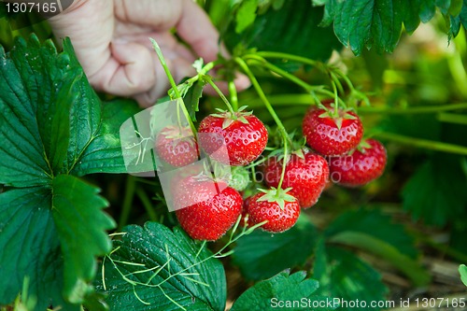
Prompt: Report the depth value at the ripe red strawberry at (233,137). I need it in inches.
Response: 15.4

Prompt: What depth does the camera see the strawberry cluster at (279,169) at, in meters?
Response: 0.416

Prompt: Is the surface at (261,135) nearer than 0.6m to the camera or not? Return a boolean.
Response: true

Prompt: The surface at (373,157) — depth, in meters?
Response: 0.448

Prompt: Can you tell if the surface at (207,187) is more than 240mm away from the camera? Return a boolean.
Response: true

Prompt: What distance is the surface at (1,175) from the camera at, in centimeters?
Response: 38.8

